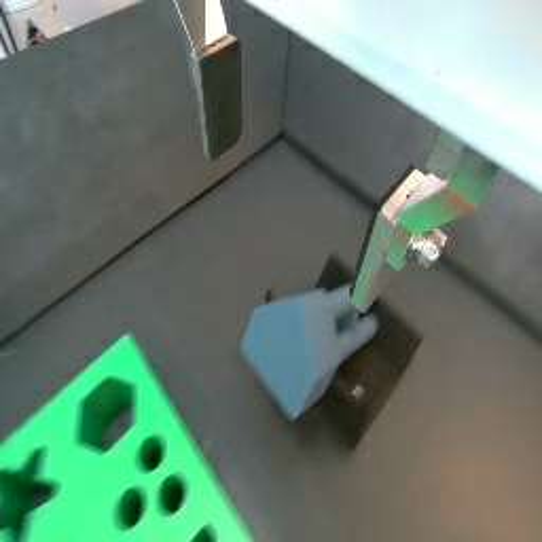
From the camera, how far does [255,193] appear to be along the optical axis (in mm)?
497

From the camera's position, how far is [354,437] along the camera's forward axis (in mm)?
304

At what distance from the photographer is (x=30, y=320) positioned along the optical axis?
15.45 inches

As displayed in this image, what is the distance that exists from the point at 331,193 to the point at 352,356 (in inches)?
8.14

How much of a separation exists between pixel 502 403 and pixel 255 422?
0.823ft

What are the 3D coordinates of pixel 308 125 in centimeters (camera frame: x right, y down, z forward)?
(7.0, -17.7, 53.0)

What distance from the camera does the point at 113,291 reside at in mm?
417

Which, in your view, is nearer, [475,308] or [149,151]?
[475,308]

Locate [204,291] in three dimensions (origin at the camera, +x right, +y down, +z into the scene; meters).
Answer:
(-0.075, 0.017, 0.412)

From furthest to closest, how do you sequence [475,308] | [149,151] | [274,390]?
[149,151], [475,308], [274,390]

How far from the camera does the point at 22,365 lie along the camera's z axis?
36.9cm

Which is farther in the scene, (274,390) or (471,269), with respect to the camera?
(471,269)

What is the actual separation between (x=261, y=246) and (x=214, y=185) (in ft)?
0.40

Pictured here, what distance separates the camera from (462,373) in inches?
13.74

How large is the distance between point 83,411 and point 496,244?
0.46m

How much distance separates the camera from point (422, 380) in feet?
1.14

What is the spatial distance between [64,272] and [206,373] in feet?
0.68

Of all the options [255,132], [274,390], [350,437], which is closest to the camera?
[274,390]

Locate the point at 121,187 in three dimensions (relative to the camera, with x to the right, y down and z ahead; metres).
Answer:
(-0.189, -0.085, 0.437)

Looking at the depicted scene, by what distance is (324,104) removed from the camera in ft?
1.69

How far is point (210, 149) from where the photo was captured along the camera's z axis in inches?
6.33

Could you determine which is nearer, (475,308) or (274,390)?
(274,390)

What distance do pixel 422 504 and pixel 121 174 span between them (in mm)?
439
